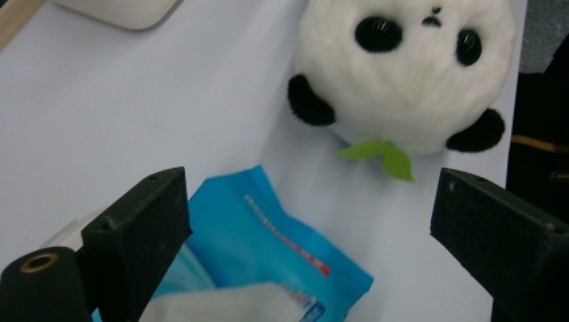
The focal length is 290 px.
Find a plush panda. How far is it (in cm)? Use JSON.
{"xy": [401, 61], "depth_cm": 16.4}
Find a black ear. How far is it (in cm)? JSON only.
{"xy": [479, 137], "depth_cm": 18.0}
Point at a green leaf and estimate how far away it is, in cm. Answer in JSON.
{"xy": [396, 161], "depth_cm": 19.8}
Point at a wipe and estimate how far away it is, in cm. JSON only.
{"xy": [254, 246], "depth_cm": 15.2}
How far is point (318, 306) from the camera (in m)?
0.139
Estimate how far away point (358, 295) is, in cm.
16.5
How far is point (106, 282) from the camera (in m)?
0.063
